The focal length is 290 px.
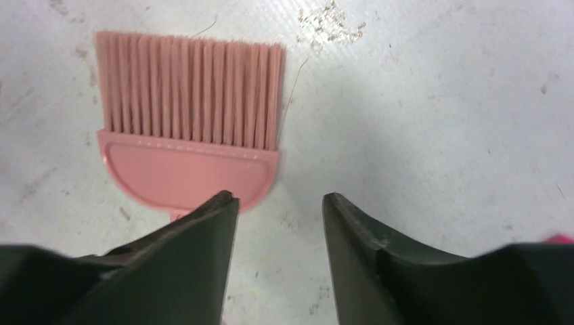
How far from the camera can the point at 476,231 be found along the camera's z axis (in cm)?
19.2

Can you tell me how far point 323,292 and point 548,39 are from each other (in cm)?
20.8

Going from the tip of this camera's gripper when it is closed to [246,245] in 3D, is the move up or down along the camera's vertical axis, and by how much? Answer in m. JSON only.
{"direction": "down", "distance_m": 0.042}

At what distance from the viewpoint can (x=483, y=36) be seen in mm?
161

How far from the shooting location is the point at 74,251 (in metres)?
0.232

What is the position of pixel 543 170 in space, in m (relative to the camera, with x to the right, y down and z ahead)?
(0.158, 0.005, 0.177)

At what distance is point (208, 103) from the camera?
186 millimetres

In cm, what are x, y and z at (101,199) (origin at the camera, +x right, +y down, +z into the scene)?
(-13.6, 2.8, 21.6)

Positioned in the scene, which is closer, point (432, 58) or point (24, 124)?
point (432, 58)

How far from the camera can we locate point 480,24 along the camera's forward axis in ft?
0.524

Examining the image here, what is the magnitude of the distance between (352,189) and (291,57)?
0.300ft

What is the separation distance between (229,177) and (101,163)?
0.310 feet

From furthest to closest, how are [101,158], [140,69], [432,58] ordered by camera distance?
[101,158], [140,69], [432,58]

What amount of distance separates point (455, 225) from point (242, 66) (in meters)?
0.171

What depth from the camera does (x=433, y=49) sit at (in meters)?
0.166

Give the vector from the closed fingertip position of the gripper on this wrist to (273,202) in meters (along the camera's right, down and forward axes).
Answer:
(-0.005, 0.010, 0.052)

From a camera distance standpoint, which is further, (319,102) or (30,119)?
(30,119)

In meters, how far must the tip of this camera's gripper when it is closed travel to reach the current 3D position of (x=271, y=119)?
0.058

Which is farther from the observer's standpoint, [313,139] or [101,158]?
[101,158]

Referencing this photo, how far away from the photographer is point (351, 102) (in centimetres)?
17.8

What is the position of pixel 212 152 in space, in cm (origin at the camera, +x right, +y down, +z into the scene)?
(-4.8, -0.7, 19.5)

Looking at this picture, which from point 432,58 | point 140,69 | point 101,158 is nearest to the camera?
point 432,58

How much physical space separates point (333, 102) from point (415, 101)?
4.9 centimetres

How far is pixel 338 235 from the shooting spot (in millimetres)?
110

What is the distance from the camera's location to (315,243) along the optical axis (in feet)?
0.678

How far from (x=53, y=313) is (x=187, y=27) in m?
0.176

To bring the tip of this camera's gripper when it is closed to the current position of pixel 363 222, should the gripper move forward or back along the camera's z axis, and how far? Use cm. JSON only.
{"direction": "back", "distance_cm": 5.0}
